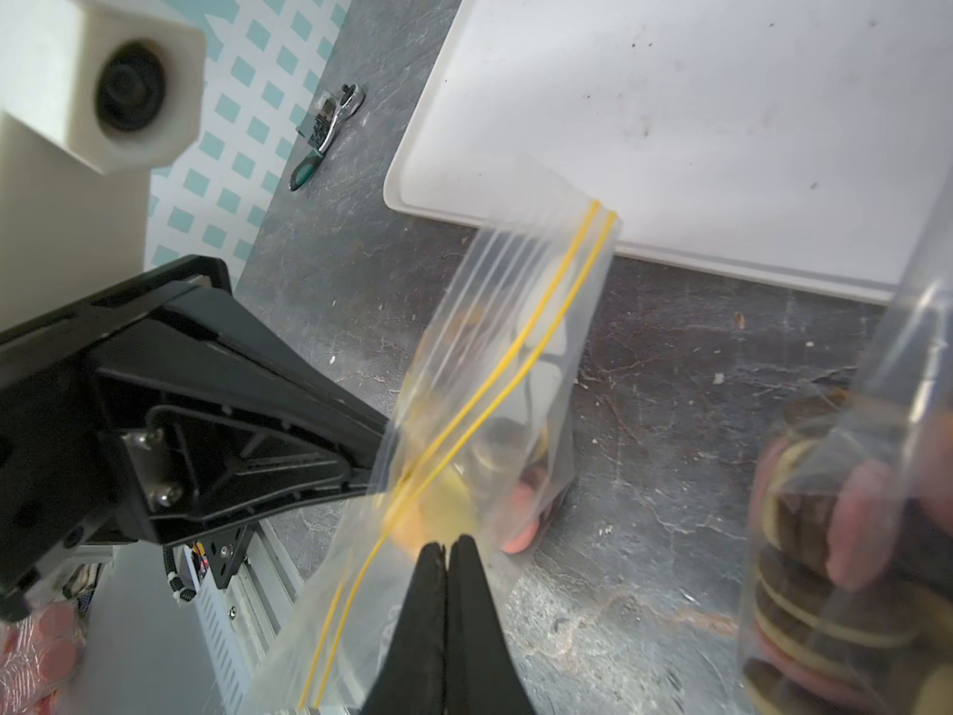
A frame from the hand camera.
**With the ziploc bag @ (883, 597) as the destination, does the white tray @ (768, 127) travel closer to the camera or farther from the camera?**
Closer.

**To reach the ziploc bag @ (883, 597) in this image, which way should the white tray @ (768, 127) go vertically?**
Down.

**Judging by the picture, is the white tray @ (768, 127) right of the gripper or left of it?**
Right.

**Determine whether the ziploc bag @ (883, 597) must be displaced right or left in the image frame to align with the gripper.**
Left.

